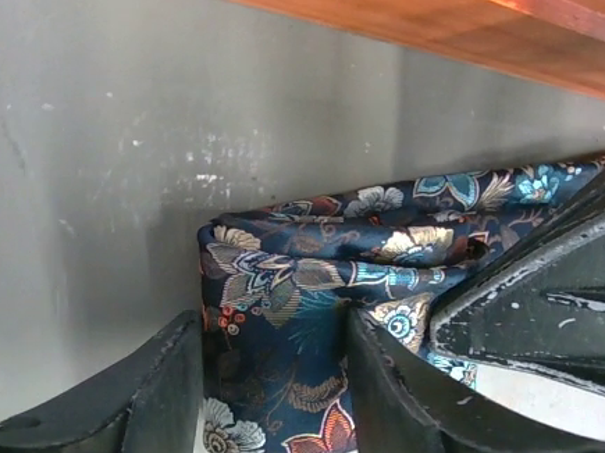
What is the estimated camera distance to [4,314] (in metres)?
0.126

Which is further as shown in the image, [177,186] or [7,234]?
[177,186]

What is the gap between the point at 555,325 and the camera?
140 millimetres

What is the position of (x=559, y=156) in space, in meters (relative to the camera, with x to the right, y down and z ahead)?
(0.105, -0.029, 0.229)

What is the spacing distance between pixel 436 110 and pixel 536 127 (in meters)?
0.054

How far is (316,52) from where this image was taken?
16.3 centimetres

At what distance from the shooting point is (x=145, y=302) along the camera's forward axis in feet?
0.472

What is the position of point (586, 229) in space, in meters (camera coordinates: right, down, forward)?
(0.064, 0.001, 0.126)

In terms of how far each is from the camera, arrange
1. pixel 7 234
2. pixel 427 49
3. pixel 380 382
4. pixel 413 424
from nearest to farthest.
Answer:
1. pixel 413 424
2. pixel 380 382
3. pixel 7 234
4. pixel 427 49

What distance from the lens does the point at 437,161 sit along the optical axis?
0.636 feet

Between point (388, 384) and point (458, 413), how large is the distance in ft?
0.054

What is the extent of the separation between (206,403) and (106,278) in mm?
42

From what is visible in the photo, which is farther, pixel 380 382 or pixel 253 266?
pixel 253 266

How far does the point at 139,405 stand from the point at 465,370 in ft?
0.401

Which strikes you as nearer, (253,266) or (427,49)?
(253,266)

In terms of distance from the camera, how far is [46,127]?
126 millimetres

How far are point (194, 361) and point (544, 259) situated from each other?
0.089 metres

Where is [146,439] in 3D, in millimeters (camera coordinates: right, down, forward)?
(-25, 35, 85)

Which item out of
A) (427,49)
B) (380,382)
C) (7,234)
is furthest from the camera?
(427,49)

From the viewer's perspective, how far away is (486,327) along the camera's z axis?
14.9cm

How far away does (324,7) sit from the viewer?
147 mm

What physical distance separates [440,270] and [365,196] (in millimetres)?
33

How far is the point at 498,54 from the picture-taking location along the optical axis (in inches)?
7.12
